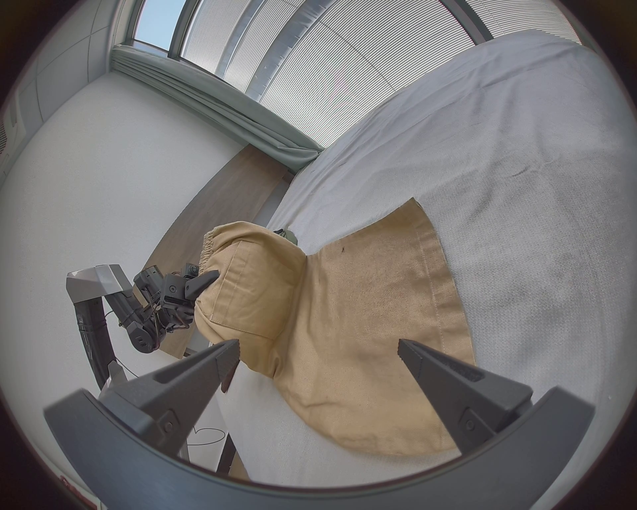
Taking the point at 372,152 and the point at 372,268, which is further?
the point at 372,152

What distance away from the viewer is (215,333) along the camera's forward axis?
7.38 inches

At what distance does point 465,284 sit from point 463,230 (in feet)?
0.187

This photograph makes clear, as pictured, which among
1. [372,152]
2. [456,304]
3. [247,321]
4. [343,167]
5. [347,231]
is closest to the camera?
[456,304]

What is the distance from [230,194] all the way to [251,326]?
106.0 centimetres

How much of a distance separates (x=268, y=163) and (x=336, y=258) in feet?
4.182

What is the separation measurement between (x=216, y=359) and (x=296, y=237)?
46.3 cm

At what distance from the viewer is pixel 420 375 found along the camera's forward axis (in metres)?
0.065

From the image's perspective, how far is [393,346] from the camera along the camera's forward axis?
143mm

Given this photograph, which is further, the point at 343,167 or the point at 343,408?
the point at 343,167

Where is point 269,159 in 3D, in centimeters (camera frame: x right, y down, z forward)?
(-38.9, -78.2, 126.0)

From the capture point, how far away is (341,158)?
1.978 ft

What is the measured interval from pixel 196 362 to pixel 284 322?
24.3 cm

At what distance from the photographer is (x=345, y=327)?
0.202 meters

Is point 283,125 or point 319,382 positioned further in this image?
point 283,125

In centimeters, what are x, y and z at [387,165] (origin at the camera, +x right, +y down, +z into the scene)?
(14.5, -18.9, 32.1)

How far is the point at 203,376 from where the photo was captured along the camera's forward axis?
0.178ft

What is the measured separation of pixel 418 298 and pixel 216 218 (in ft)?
3.598

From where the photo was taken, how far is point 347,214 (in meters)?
0.341

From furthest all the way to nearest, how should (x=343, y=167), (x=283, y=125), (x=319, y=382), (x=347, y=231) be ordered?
1. (x=283, y=125)
2. (x=343, y=167)
3. (x=347, y=231)
4. (x=319, y=382)

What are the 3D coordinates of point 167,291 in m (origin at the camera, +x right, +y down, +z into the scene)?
(-0.216, 0.051, 0.195)

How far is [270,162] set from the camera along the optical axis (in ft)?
4.124

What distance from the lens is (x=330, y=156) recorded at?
809mm
